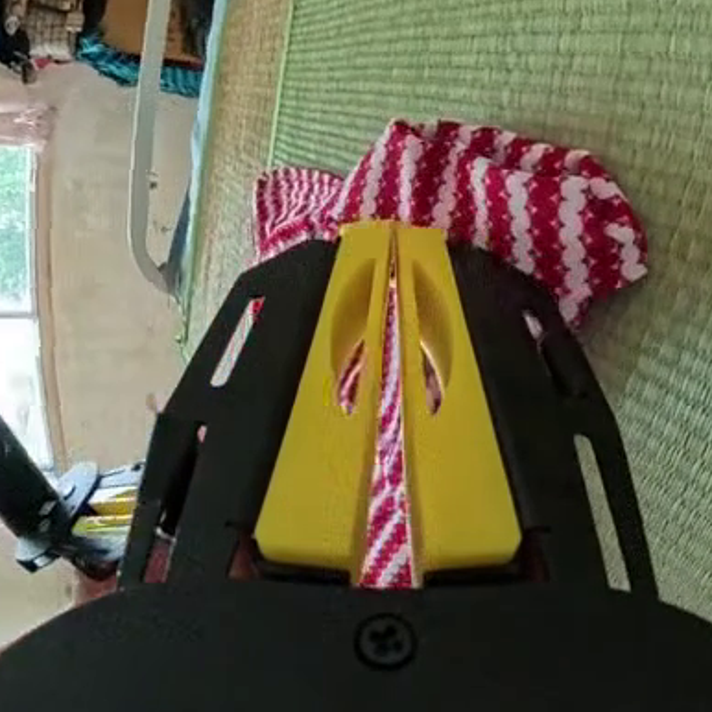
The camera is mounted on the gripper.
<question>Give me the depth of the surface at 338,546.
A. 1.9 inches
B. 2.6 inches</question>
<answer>B. 2.6 inches</answer>
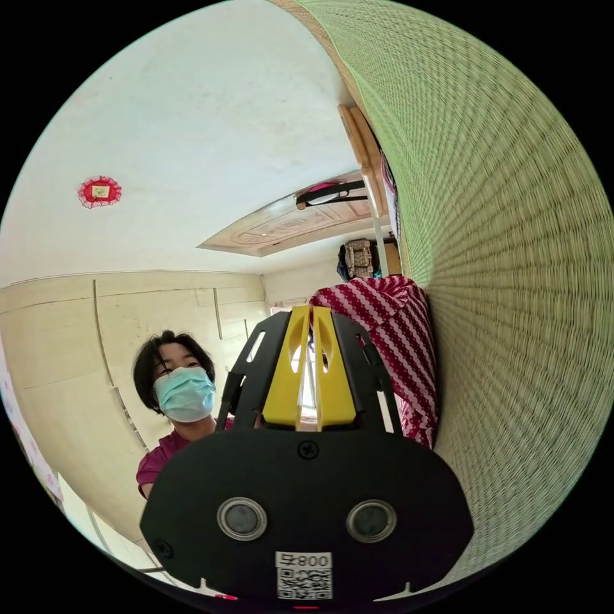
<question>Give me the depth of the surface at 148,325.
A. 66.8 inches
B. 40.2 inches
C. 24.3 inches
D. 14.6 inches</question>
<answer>A. 66.8 inches</answer>
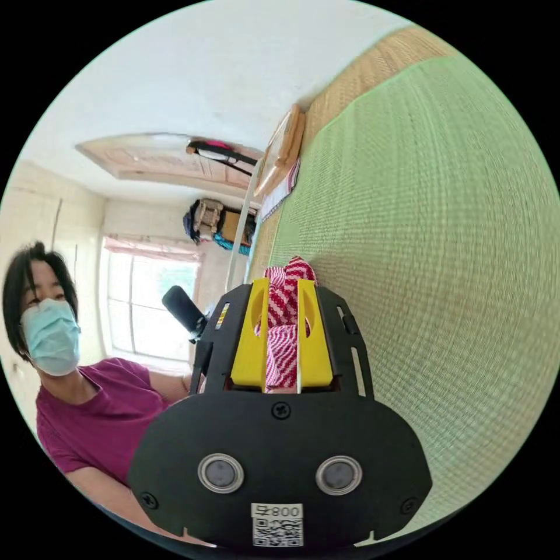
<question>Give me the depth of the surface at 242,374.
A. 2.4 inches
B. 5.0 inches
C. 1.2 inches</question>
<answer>A. 2.4 inches</answer>
